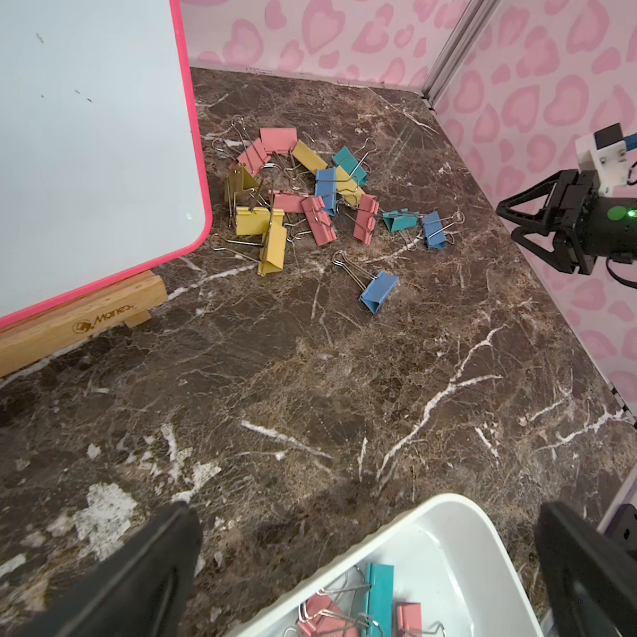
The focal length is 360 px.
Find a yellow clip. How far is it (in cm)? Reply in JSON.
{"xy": [275, 240], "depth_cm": 36.6}
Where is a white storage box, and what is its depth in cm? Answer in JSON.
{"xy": [441, 545], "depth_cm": 32.5}
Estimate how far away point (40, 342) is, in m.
0.217
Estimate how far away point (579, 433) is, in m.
0.490
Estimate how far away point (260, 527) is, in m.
0.275
